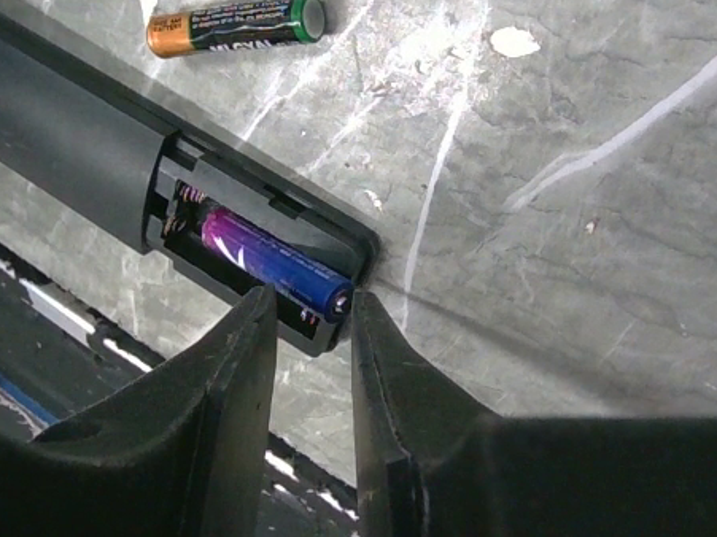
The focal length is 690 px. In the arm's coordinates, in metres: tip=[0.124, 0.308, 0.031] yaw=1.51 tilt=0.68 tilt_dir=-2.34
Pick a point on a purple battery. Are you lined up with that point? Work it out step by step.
Purple battery: at (280, 258)
Spot straight below the gripper: (325, 290)
Gap right in the image ≈ -0.013 m
Gap up in the image ≈ 0.004 m
Image right, in the arm's axes = (cos(yaw), sin(yaw)) = (cos(1.51), sin(1.51)) = (0.061, 0.998)
Image up, in the arm's axes = (-sin(yaw), cos(yaw)) = (-0.998, 0.061)
Move = gap right * image right + gap up * image up = -0.013 * (0.061, 0.998) + 0.004 * (-0.998, 0.061) = (-0.005, -0.013) m
Target = tip + move = (0.124, 0.308) + (-0.005, -0.013) = (0.119, 0.295) m
Distance to move = sqrt((-0.005)^2 + (-0.013)^2) = 0.014 m
Lined up (within 0.02 m)? 0.014 < 0.02, so yes
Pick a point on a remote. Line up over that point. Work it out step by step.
Remote: at (34, 116)
Spot straight below the gripper: (325, 290)
Gap right in the image ≈ -0.089 m
Gap up in the image ≈ 0.027 m
Image right, in the arm's axes = (cos(yaw), sin(yaw)) = (cos(1.51), sin(1.51)) = (0.061, 0.998)
Image up, in the arm's axes = (-sin(yaw), cos(yaw)) = (-0.998, 0.061)
Move = gap right * image right + gap up * image up = -0.089 * (0.061, 0.998) + 0.027 * (-0.998, 0.061) = (-0.032, -0.087) m
Target = tip + move = (0.124, 0.308) + (-0.032, -0.087) = (0.092, 0.221) m
Distance to move = sqrt((-0.032)^2 + (-0.087)^2) = 0.093 m
Lined up to begin with (within 0.02 m)? 0.093 >= 0.02, so no
